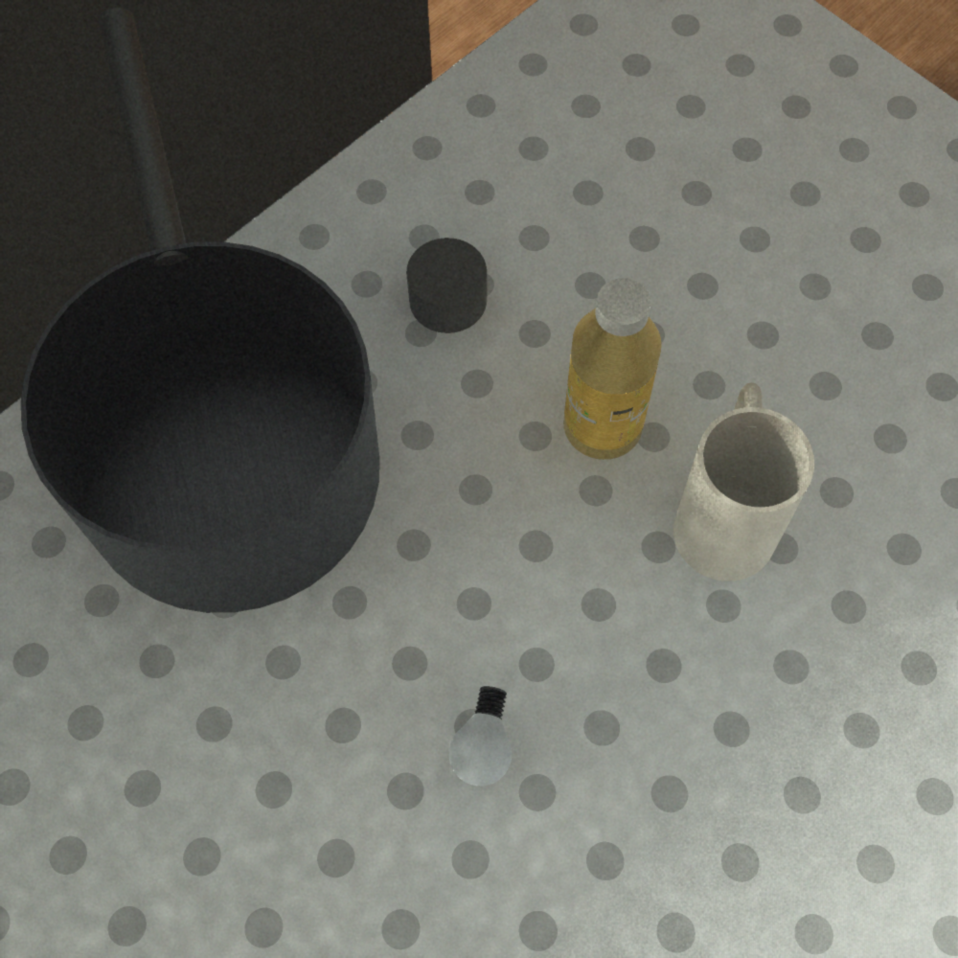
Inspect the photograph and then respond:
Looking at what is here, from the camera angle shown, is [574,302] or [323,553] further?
[574,302]

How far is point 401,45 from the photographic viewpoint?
5.022 ft

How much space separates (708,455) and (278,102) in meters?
0.813

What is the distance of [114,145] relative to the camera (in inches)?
50.90

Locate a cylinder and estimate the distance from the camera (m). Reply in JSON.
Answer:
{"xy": [446, 285], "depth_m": 0.898}

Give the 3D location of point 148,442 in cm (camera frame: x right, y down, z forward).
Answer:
(-21.6, -2.4, 88.7)

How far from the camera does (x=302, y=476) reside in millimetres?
876

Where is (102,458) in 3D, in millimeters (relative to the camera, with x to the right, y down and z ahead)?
(-245, -13, 882)

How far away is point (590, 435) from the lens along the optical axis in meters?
0.856

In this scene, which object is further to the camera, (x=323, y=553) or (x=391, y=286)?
(x=391, y=286)

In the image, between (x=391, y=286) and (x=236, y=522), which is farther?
(x=391, y=286)

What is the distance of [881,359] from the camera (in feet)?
2.993

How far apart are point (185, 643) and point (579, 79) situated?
19.92 inches

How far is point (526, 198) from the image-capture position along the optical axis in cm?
96.8

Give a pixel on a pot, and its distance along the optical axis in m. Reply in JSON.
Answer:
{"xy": [202, 401], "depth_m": 0.899}

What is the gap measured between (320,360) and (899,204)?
0.425m

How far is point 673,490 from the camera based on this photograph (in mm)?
874

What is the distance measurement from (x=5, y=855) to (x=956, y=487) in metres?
0.625

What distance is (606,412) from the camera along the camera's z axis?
2.698ft
